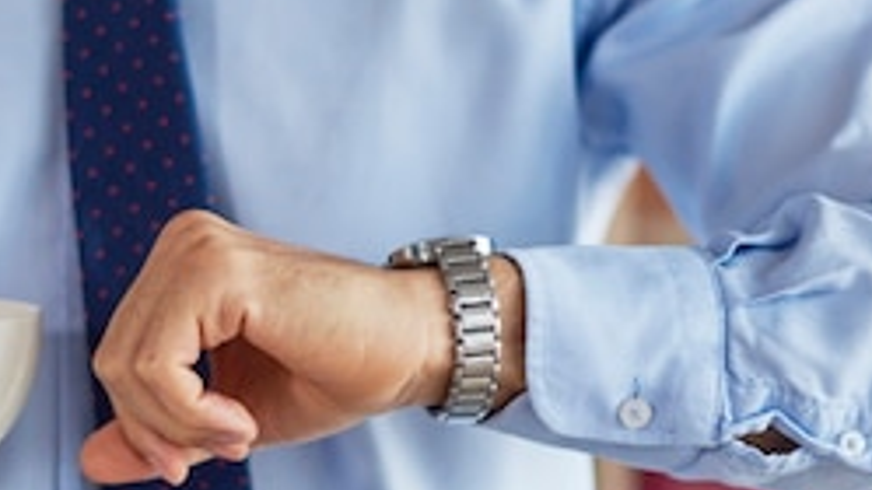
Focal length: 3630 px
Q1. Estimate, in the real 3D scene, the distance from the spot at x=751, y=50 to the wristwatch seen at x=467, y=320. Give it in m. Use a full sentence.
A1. The distance separating the spot at x=751, y=50 and the wristwatch seen at x=467, y=320 is roughly 0.21 m.

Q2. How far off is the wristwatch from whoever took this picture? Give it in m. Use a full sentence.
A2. The scene depth at the wristwatch is 1.29 m.

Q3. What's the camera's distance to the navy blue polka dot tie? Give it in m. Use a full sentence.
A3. The camera is separated from the navy blue polka dot tie by 1.44 m.

